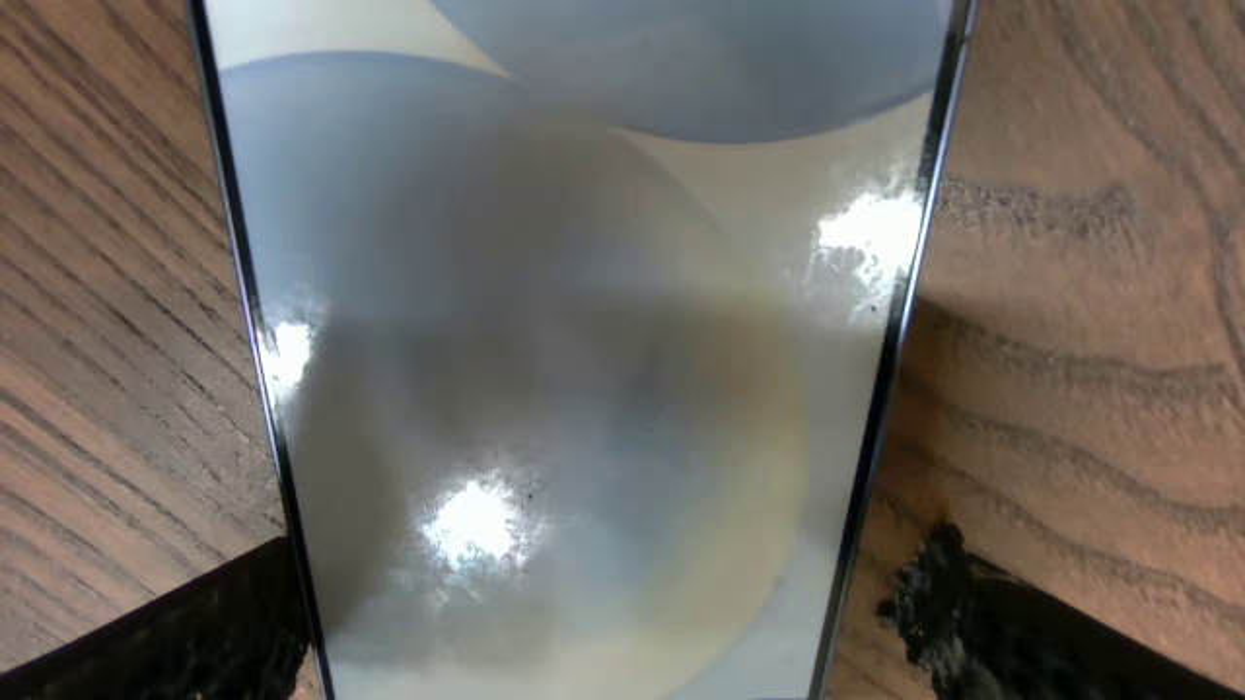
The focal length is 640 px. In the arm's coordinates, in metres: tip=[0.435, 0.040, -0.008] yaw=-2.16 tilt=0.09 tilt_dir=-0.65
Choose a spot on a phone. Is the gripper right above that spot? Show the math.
Phone: pixel (580, 197)
Going straight down, the gripper lands at: (617, 574)
Error right in the image ~ -0.005 m
Error up in the image ~ 0.057 m
Image right, in the arm's axes = (cos(yaw), sin(yaw)) = (cos(-2.16), sin(-2.16)) = (-0.556, -0.831)
Image up, in the arm's axes = (-sin(yaw), cos(yaw)) = (0.831, -0.556)
Move = error right * image right + error up * image up = -0.005 * (-0.556, -0.831) + 0.057 * (0.831, -0.556) = (0.050, -0.028) m
New position = tip + move = (0.435, 0.040) + (0.050, -0.028) = (0.485, 0.012) m
Distance to move = sqrt(0.050**2 + (-0.028)**2) = 0.057 m
Lined up (within 0.02 m)? 0.057 >= 0.02, so no
